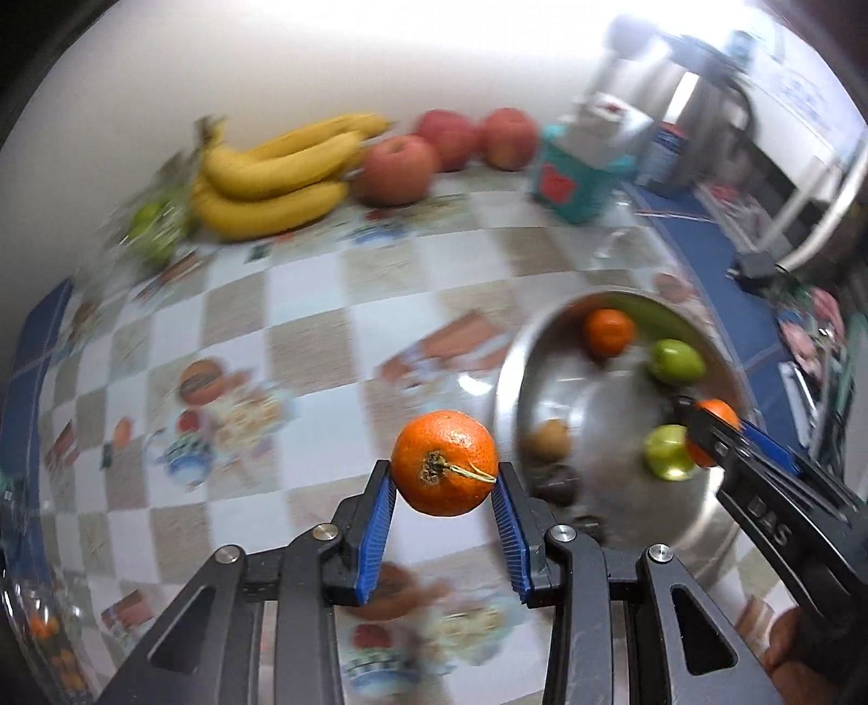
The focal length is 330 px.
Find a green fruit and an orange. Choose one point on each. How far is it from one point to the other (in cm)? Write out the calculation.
Green fruit: at (676, 363), depth ≈ 21.0 cm
Orange: at (444, 456), depth ≈ 9.7 cm
Gap in the image plane ≈ 18.5 cm
Depth gap = 21.0 - 9.7 = 11.3 cm
Total distance = sqrt(gap in the image plane^2 + depth gap^2) = sqrt(18.5^2 + 11.3^2) = 21.7 cm
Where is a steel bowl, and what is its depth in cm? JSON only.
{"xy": [610, 405], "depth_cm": 22.6}
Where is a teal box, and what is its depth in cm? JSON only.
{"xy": [570, 187], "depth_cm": 26.2}
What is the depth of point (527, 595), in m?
0.060
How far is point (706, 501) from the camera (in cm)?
19.4
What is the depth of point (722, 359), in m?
0.212
